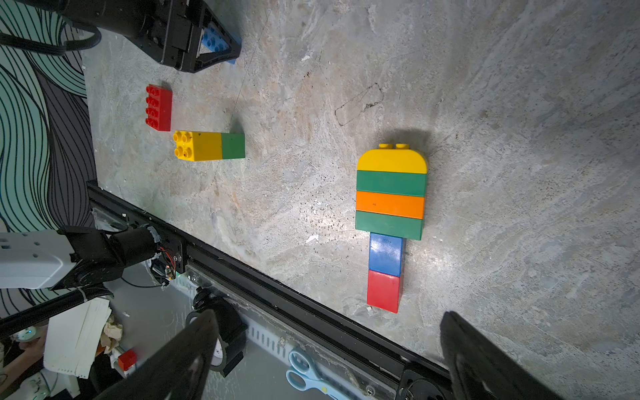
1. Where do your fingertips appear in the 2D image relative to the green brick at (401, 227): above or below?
Below
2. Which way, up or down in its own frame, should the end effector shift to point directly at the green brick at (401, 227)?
Down
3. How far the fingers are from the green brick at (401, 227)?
138 mm
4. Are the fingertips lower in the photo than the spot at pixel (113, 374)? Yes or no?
No
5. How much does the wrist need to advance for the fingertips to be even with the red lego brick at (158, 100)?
328 mm
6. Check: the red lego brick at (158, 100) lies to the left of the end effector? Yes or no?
Yes
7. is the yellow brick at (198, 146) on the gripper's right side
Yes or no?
No
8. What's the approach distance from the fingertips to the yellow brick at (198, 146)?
199 mm
